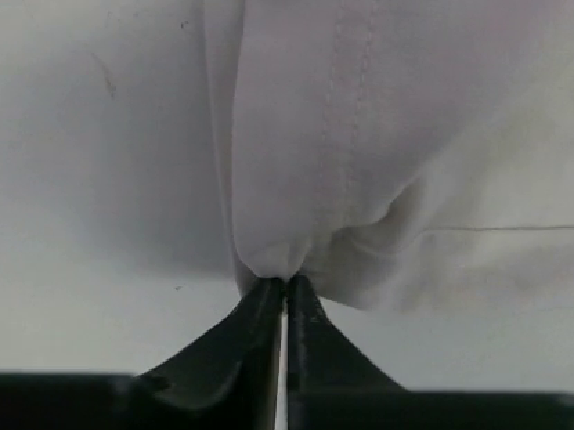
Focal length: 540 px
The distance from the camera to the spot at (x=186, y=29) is four inches.
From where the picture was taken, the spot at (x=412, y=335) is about seven inches away.
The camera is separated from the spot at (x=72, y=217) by six inches.
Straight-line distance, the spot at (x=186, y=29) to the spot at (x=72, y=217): two inches.
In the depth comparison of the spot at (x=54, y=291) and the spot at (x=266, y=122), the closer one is the spot at (x=266, y=122).
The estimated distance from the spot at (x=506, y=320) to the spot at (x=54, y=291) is five inches.
